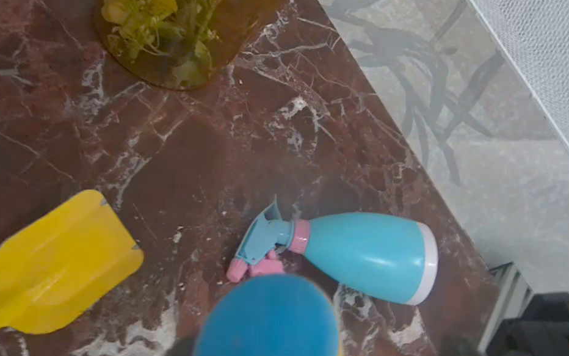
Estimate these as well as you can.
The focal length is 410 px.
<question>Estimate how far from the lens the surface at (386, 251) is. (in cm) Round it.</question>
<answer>About 42 centimeters.</answer>
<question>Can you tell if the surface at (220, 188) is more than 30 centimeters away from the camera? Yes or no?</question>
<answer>Yes.</answer>
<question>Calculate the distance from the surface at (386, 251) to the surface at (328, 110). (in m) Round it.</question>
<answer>Just about 0.22 meters.</answer>
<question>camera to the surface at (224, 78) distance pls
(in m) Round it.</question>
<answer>Around 0.48 meters.</answer>
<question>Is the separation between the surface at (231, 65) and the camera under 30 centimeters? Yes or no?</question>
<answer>No.</answer>
